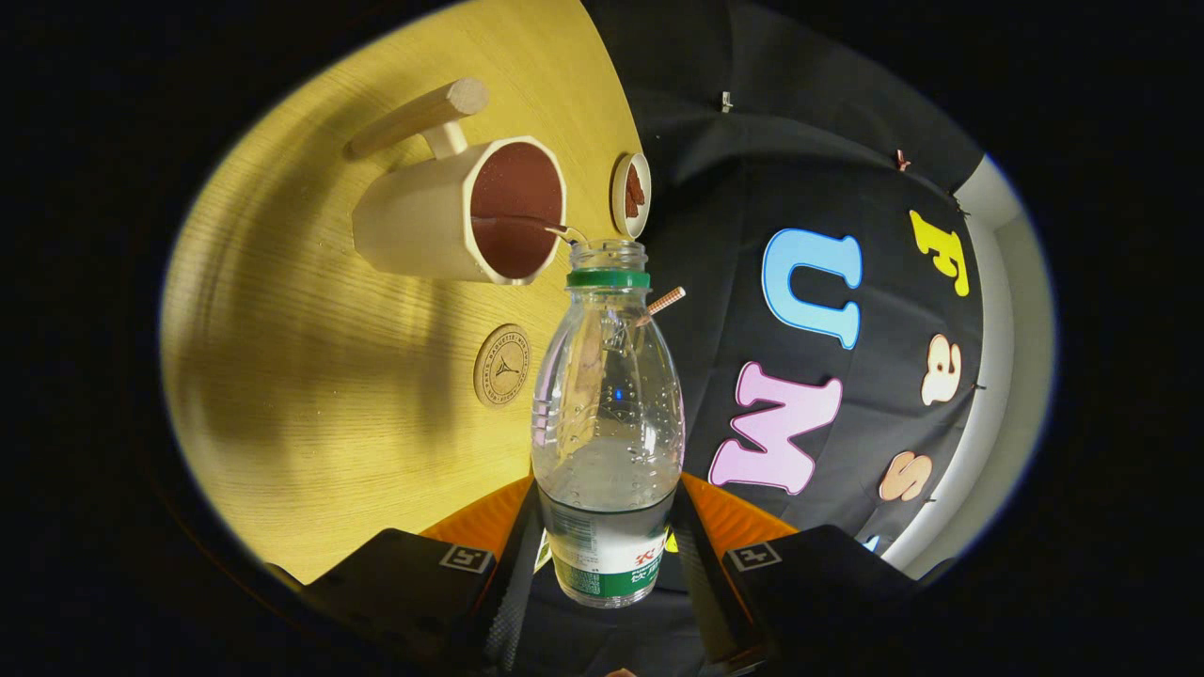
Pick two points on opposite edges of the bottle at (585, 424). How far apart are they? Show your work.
Physical size ≈ 5.4 cm
Edge pixels: (532, 424), (683, 424)
Size in pixels = 683 - 532 = 151 px
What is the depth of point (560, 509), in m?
0.10
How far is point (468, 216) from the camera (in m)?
0.09
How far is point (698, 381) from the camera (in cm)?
67.9
